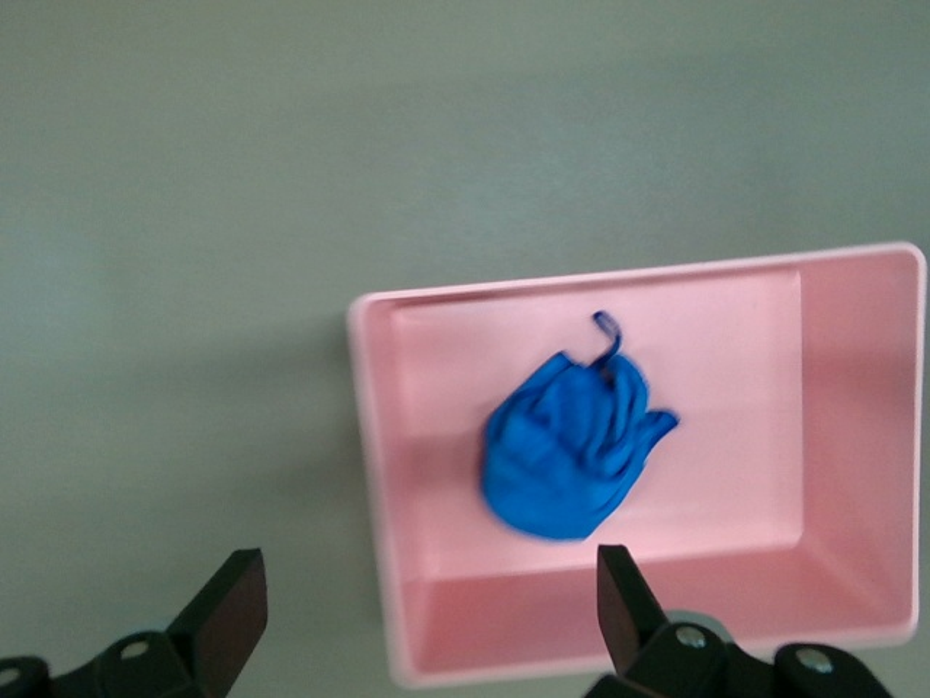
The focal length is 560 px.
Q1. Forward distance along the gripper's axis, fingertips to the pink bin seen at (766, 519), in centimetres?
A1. 26.0 cm.

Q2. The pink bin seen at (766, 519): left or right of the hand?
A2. Right.

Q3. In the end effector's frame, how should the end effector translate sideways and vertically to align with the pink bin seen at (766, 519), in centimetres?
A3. 24.7 cm to the right and 10.3 cm down.

